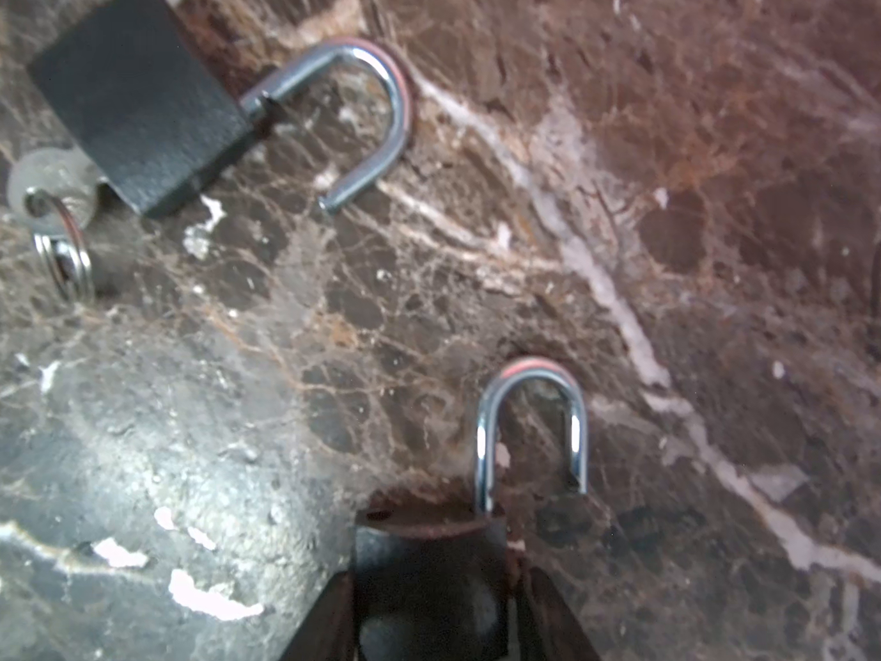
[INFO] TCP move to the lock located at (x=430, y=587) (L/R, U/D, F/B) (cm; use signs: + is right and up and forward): 0.0, 0.9, -0.5
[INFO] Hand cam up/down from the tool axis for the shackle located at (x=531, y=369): up
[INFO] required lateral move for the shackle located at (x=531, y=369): right
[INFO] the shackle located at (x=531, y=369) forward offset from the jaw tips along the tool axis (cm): 2.0
